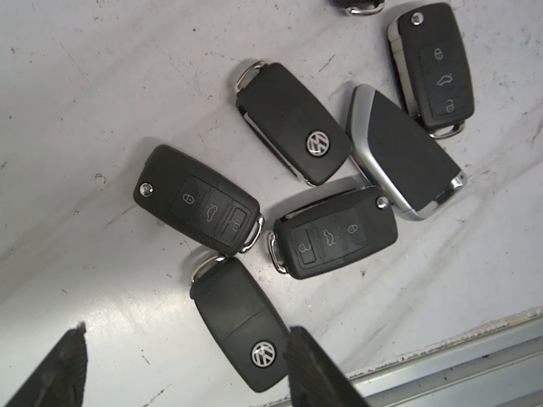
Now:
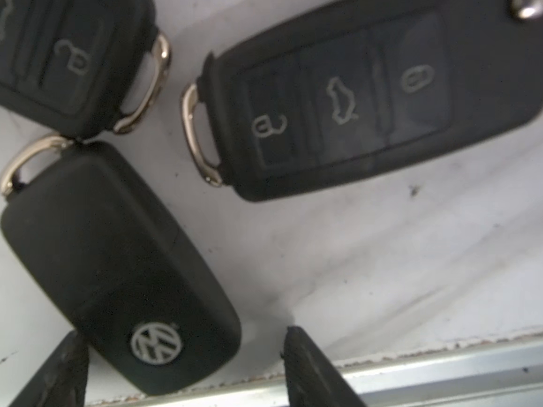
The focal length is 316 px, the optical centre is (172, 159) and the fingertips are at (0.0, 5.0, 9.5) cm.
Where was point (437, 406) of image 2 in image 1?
[403, 404]
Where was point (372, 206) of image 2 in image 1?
[346, 281]
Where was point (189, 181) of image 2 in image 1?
[268, 272]
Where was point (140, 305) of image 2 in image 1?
[255, 332]
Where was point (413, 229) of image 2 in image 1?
[366, 292]
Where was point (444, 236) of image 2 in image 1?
[380, 295]
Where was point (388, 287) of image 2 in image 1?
[362, 325]
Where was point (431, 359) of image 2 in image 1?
[392, 370]
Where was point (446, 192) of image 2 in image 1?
[376, 273]
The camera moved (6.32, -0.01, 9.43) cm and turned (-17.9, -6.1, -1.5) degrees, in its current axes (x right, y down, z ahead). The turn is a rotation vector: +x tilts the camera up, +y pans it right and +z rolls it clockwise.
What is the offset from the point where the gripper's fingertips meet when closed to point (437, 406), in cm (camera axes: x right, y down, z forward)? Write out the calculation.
Match in image 1: (403, 404)
Lens distortion: small
With the camera's turn undone = (403, 404) rotated by (17.9, 6.1, 1.5) degrees = (407, 291)
Parallax in y = 291 - 406 = -115 px
Pixels from centre = 291 - 159 = 132 px
Depth = (focal length * move down - pixels from centre * move ahead) / parallax = (316 * (-0.01) - 132 * 9.43) / (-115) = (-3.16 - 1244.76) / (-115) = -1247.92 / (-115) = 10.9 cm
Right of the camera ≈ 9.2 cm
Down from the camera ≈ 8.1 cm
From the fingertips = (right, down, depth) - fingertips = (9.2, 8.1, 10.9) - (0.0, 5.0, 9.5) = (9.2, 3.1, 1.4) cm
Between the fingers? no
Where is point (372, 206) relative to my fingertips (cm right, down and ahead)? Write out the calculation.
Match in image 1: (346, 281)
Lens distortion: small, but non-square pixels can throw off triangulation
Estimated depth ≈ 7.9 cm
Right of the camera = (x - centre x) * depth / focal length = (372 - 172) * 7.9 / 316 = 5.0 cm
Down from the camera = (y - centre y) * depth / focal length = (206 - 159) * 7.9 / 316 = 1.2 cm
From the fingertips = (right, down, depth) - fingertips = (5.0, 1.2, 7.9) - (0.0, 5.0, 9.5) = (5.0, -3.8, -1.6) cm
Between the fingers? no
